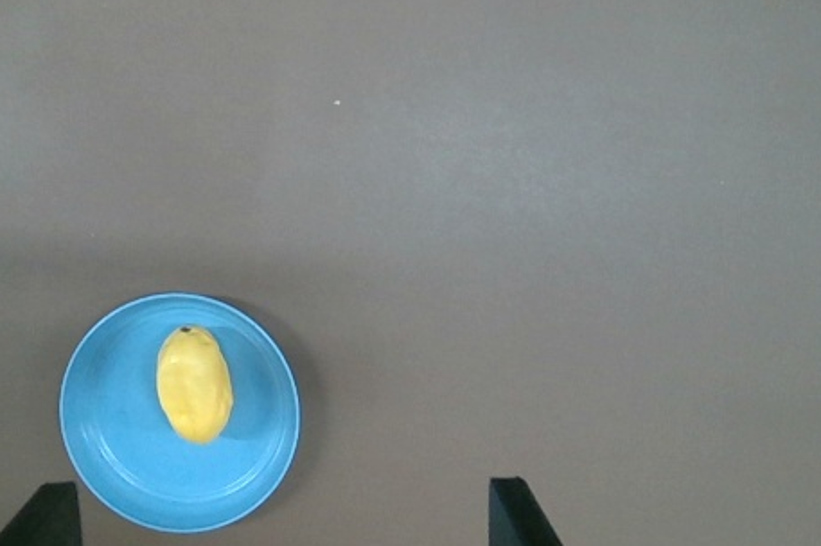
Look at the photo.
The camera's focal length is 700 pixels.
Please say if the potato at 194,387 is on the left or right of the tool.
Easy: left.
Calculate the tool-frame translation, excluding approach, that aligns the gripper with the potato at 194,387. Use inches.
It's 3.4 inches left and 3.5 inches down.
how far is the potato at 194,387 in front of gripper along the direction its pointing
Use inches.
The potato at 194,387 is 13.6 inches ahead.
